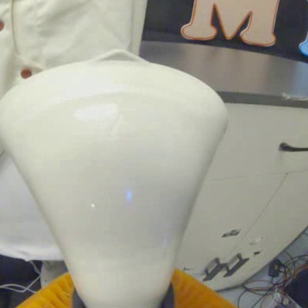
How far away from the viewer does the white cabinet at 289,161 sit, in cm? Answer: 38.2 centimetres.
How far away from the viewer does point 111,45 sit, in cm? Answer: 29.0 centimetres.
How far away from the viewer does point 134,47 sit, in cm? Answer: 31.2 centimetres.
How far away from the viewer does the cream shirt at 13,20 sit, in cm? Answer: 22.8 centimetres.
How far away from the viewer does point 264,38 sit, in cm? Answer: 67.7 centimetres.
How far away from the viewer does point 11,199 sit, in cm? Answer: 36.4 centimetres.
